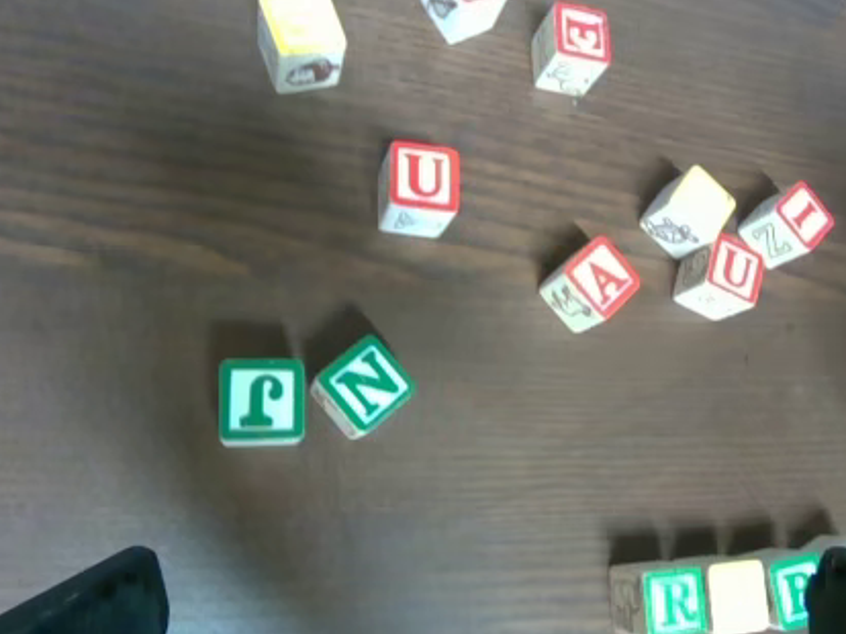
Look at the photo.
What move in the plane at right angles to the fingers makes the tool tip face the red-lettered cube located at 419,191 head-on? Round it. Say it as you would aloud. one inch to the left, then zero inches up
find the forward offset of the red-lettered cube located at 419,191 from the fingertips along the gripper's axis
Round it. Say it as you would aloud. nine inches
In the camera on the hand, the numbered cube located at 573,37 is how much up or down from the gripper center line? Round it. Say it as you would aloud. three inches up
Determine how far the end effector tips are from the green block located at 260,383. Round it. Say it as you would aloud. seven inches
Which direction and how far sideways to align the fingertips with the numbered cube located at 573,37? Round it. Say it as you would aloud. two inches to the right
